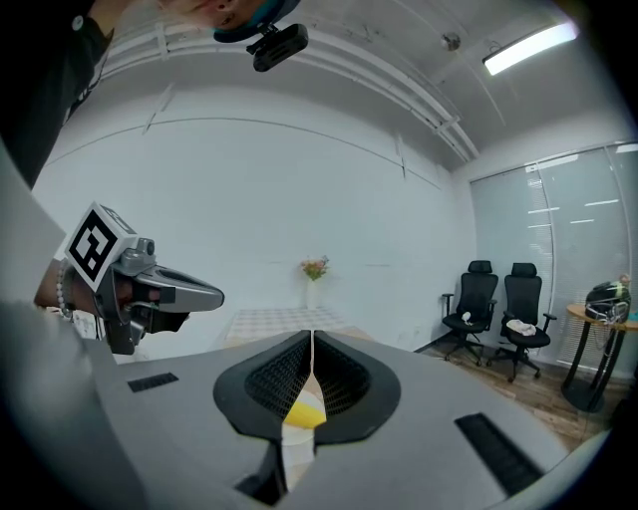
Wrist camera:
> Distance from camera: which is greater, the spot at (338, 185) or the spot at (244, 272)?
The spot at (338, 185).
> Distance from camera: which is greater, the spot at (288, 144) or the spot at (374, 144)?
The spot at (374, 144).
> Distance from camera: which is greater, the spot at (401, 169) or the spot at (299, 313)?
The spot at (401, 169).
